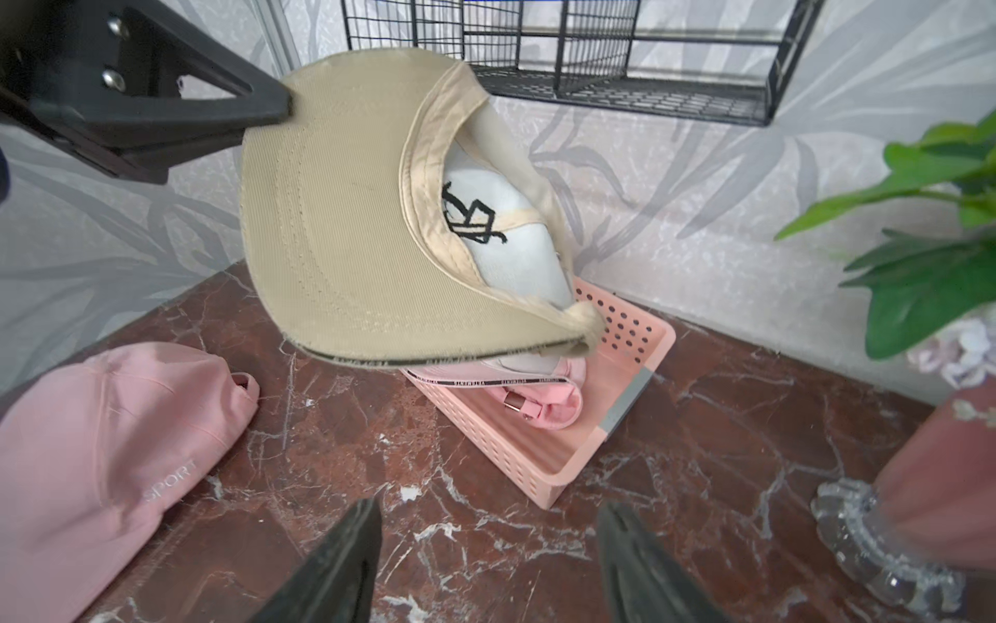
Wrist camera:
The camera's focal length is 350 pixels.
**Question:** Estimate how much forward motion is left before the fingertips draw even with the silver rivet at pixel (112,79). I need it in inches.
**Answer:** Still 4.3 in.

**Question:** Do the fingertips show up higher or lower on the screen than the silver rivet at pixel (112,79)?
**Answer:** In the camera image, the fingertips appear lower than the silver rivet at pixel (112,79).

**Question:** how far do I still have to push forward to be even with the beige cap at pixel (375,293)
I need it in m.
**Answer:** Around 0.093 m forward.

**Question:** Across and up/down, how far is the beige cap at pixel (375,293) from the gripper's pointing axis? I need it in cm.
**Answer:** The sideways and vertical offset from the gripper's axis to the beige cap at pixel (375,293) is 5.5 cm to the left and 2.0 cm up.

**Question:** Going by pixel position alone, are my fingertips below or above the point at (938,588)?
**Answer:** In the picture, the fingertips are above the point at (938,588).

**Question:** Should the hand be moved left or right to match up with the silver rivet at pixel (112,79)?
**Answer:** Left, that's it.

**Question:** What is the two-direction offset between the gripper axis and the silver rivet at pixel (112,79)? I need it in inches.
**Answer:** It's 6.3 in to the left and 4.1 in up.

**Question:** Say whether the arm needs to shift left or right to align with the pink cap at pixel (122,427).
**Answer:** left

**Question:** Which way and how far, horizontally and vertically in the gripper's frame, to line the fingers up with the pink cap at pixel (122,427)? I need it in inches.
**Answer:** In the gripper frame, pointing the fingers straight at the pink cap at pixel (122,427) calls for a shift of 12.5 in to the left and 5.1 in down.

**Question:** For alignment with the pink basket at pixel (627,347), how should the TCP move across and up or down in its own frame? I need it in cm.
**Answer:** The in-plane displacement from the gripper axis to the pink basket at pixel (627,347) amounts to 16.4 cm to the right and 12.9 cm down.

